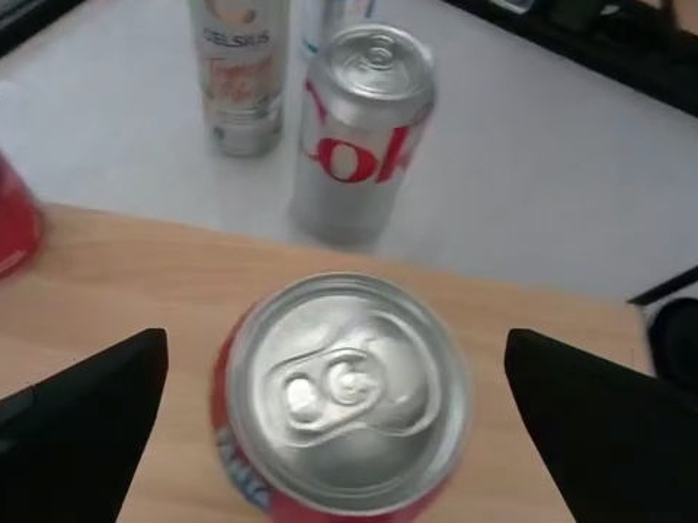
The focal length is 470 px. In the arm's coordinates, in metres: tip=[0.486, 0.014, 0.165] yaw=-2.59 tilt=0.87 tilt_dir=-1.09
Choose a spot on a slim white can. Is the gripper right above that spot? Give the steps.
Slim white can: at (239, 73)
Where the gripper would land: (285, 452)
Gap right in the picture ≈ -0.033 m
Gap up in the picture ≈ 0.196 m
Picture right, in the arm's axes = (cos(yaw), sin(yaw)) = (cos(-2.59), sin(-2.59)) = (-0.852, -0.524)
Picture up, in the arm's axes = (-sin(yaw), cos(yaw)) = (0.524, -0.852)
Move = gap right · picture right + gap up · picture up = -0.033 · (-0.852, -0.524) + 0.196 · (0.524, -0.852) = (0.131, -0.150) m
Goal = tip + move = (0.486, 0.014) + (0.131, -0.150) = (0.617, -0.136) m
Distance to move = √(0.131² + (-0.150)²) = 0.199 m
Lined up (within 0.02 m)? 0.199 ≥ 0.02, so no
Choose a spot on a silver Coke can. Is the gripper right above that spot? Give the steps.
Silver Coke can: at (361, 138)
Where the gripper would land: (285, 452)
Gap right in the picture ≈ 0.028 m
Gap up in the picture ≈ 0.125 m
Picture right, in the arm's axes = (cos(yaw), sin(yaw)) = (cos(-2.59), sin(-2.59)) = (-0.852, -0.524)
Picture up, in the arm's axes = (-sin(yaw), cos(yaw)) = (0.524, -0.852)
Move = gap right · picture right + gap up · picture up = 0.028 · (-0.852, -0.524) + 0.125 · (0.524, -0.852) = (0.042, -0.121) m
Goal = tip + move = (0.486, 0.014) + (0.042, -0.121) = (0.528, -0.107) m
Distance to move = √(0.042² + (-0.121)²) = 0.128 m
Lined up (within 0.02 m)? 0.128 ≥ 0.02, so no
